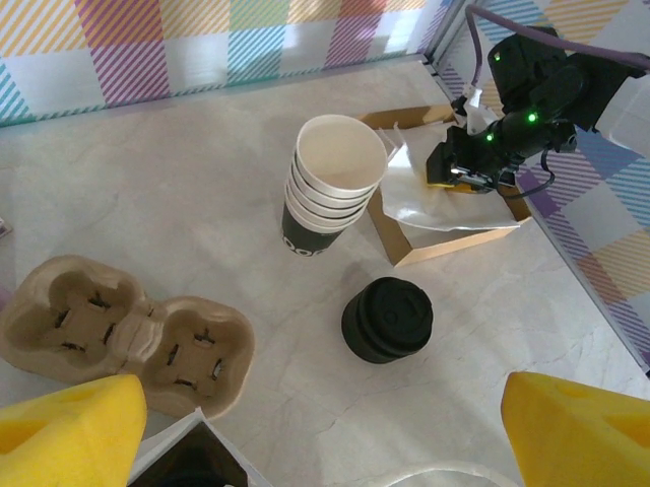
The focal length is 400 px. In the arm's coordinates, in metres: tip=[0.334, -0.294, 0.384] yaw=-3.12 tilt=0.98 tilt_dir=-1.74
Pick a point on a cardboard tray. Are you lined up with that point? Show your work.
Cardboard tray: pixel (400, 253)
Where the gripper would land, going straight down: (224, 444)
Error right in the picture ≈ 0.196 m
Error up in the picture ≈ 0.221 m
Picture right, in the arm's axes = (cos(yaw), sin(yaw)) = (cos(-3.12), sin(-3.12)) = (-1.000, -0.022)
Picture up, in the arm's axes = (-sin(yaw), cos(yaw)) = (0.022, -1.000)
Move = error right × picture right + error up × picture up = 0.196 × (-1.000, -0.022) + 0.221 × (0.022, -1.000) = (-0.191, -0.225) m
Target = tip + move = (0.334, -0.294) + (-0.191, -0.225) = (0.143, -0.519) m
Distance to move = √((-0.191)² + (-0.225)²) = 0.295 m
Lined up (within 0.02 m)? 0.295 ≥ 0.02, so no
